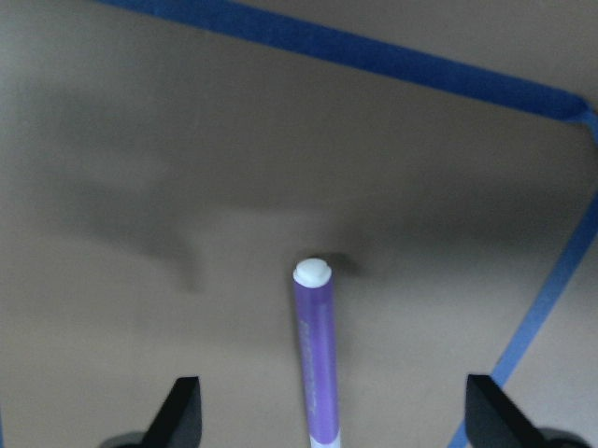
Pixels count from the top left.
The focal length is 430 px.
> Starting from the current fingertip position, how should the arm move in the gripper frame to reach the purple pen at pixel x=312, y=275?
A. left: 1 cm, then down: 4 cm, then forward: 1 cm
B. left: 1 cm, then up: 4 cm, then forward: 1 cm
B
